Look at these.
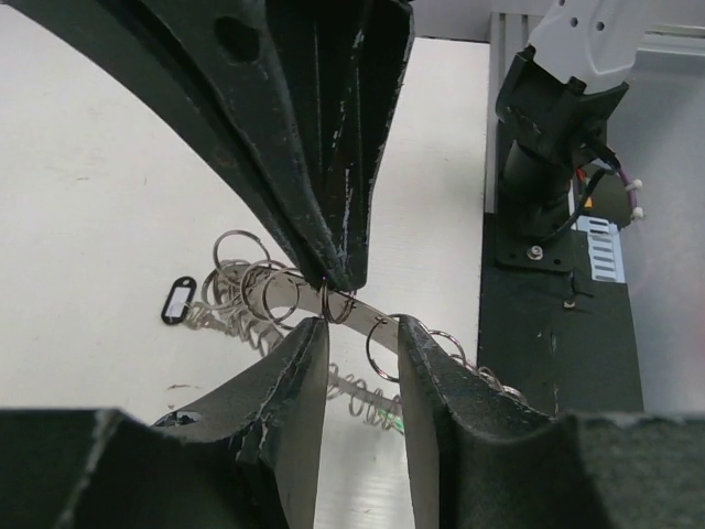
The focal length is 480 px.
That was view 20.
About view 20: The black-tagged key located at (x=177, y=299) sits 410 mm from the camera.
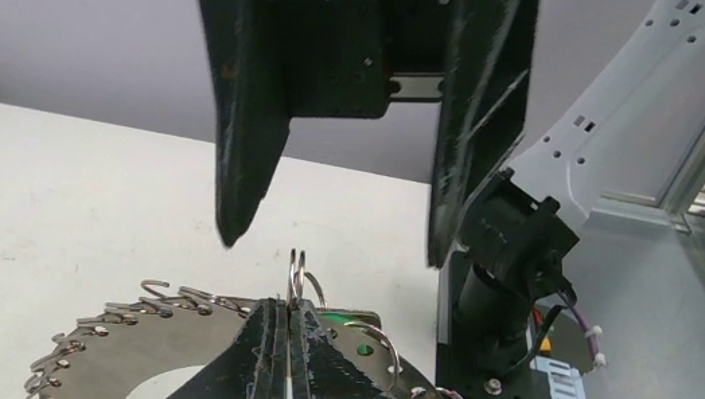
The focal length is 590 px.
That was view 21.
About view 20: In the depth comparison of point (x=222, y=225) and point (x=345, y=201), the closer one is point (x=345, y=201).
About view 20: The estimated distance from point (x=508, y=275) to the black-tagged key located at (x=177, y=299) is 288 mm.
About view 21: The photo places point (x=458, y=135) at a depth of 162 mm.
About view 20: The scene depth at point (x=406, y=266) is 427 mm.
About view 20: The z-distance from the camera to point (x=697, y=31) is 582 mm.
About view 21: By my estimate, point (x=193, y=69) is 807 mm from the camera.
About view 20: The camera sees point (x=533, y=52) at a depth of 348 mm.
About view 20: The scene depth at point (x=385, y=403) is 355 mm.
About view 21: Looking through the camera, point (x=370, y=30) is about 211 mm away.
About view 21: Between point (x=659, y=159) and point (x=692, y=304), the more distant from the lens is point (x=659, y=159).
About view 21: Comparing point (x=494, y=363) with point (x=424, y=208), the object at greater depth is point (x=424, y=208).
